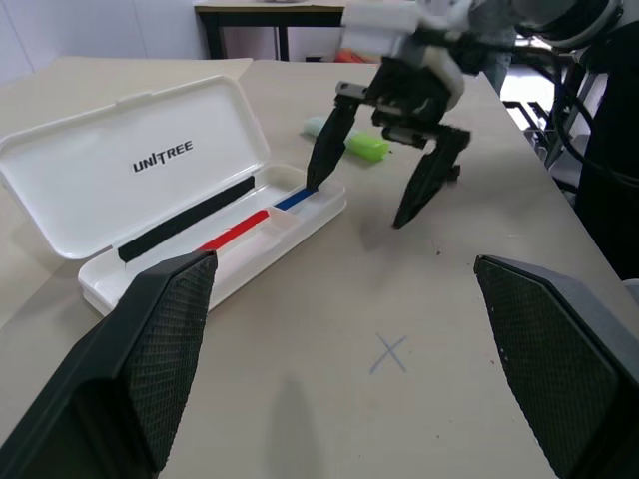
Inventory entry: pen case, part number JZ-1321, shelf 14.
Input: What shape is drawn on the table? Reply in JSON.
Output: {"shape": "X"}
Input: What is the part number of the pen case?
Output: The part number of the pen case is JZ-1321.
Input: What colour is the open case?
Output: The open case is white.
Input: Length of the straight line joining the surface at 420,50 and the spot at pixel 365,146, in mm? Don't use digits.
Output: one hundred fifty-eight millimetres
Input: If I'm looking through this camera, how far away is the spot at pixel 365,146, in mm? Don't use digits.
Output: three hundred eighty-four millimetres
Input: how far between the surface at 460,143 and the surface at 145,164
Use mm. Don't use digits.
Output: two hundred twelve millimetres
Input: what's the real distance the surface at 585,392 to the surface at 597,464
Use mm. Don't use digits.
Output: eleven millimetres
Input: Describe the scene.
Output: A robot gripper reaches over a light-coloured table towards an open case with coloured, stick-like items inside. A green object lies behind the case, and two dark gripper fingers frame the bottom of the view.
